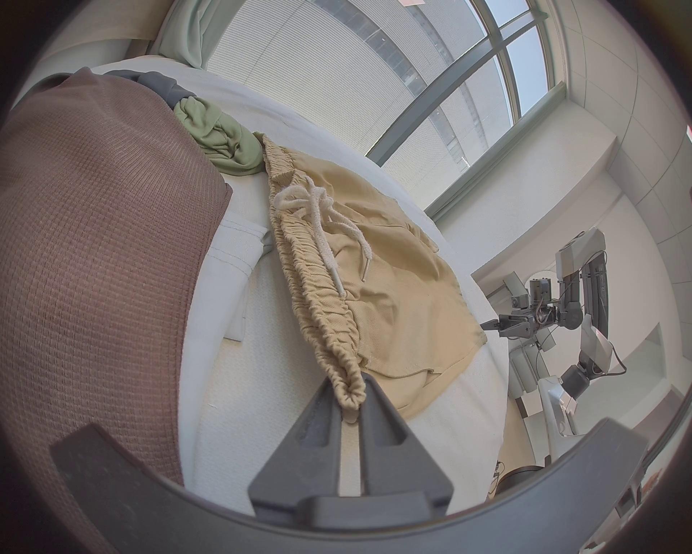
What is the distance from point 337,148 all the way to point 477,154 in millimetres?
1860

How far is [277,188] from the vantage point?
0.14 meters

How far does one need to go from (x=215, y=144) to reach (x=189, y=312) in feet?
0.56

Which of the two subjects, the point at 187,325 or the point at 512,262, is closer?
the point at 187,325

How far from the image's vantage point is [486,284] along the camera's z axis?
6.760 feet

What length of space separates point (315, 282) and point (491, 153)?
232.8 centimetres

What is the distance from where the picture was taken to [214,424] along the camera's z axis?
0.06m

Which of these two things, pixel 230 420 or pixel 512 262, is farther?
pixel 512 262

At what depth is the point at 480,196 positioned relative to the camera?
1.62m

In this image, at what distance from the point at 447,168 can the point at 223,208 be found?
6.818 ft

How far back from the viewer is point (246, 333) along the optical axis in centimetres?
9.3

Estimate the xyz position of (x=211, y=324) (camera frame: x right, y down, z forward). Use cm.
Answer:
(-6.3, 2.2, 7.4)

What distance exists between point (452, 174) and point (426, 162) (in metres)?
0.44

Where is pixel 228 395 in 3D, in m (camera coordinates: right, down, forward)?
(-0.054, 0.054, 0.068)

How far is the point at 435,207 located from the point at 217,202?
2.13 m

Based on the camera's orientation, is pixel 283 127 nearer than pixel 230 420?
No

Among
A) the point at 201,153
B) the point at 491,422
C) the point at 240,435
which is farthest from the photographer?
the point at 491,422

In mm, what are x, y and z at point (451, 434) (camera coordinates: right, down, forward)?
(105, 154, 134)

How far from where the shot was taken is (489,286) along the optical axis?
2033 millimetres

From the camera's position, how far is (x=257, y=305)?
0.11 meters

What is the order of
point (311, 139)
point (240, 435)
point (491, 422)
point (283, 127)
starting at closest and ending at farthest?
point (240, 435)
point (491, 422)
point (283, 127)
point (311, 139)

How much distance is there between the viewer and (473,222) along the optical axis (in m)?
1.69

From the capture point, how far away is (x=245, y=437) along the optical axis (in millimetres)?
61
